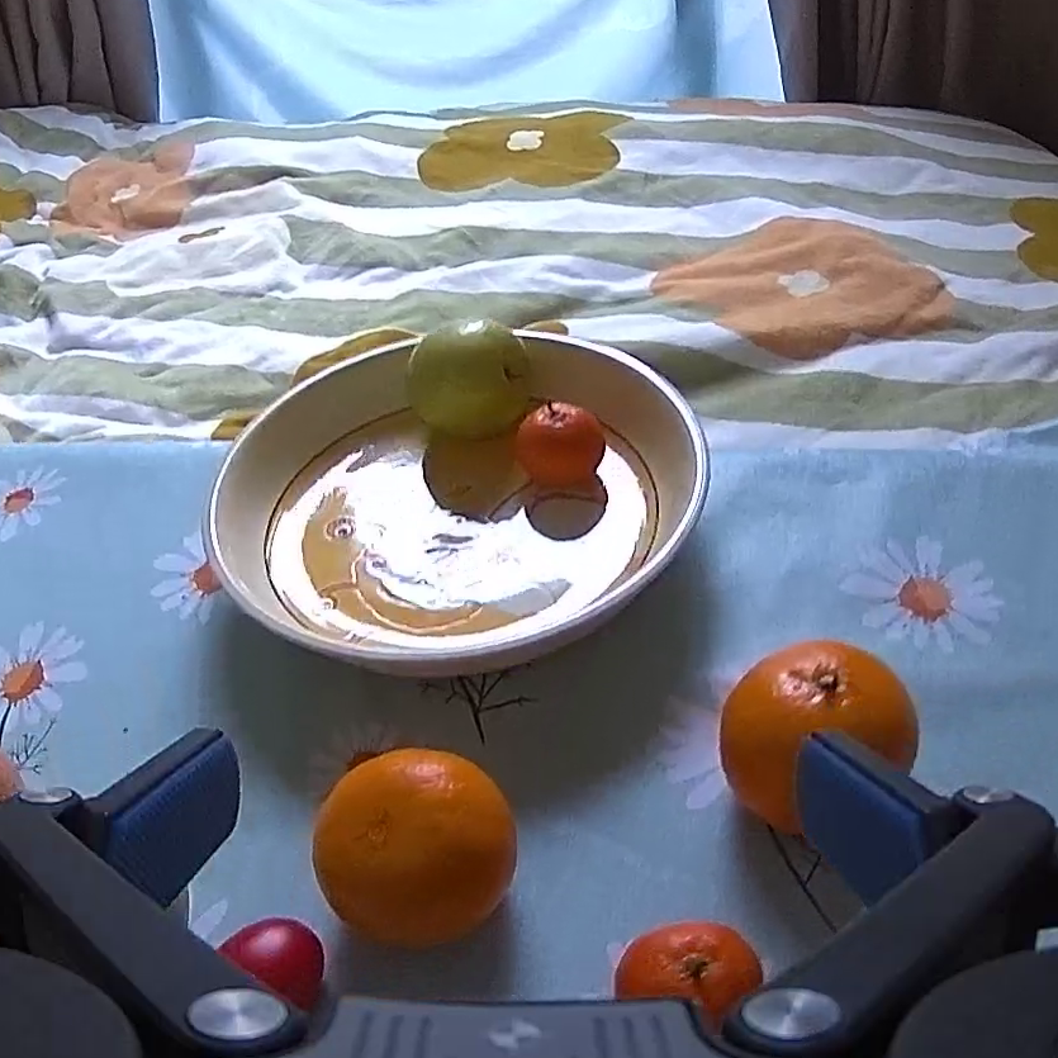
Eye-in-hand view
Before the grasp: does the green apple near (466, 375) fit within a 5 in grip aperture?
yep
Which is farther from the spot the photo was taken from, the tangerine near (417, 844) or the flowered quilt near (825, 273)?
flowered quilt
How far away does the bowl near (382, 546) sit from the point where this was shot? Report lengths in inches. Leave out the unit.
15.2
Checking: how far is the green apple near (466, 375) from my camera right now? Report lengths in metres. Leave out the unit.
0.406
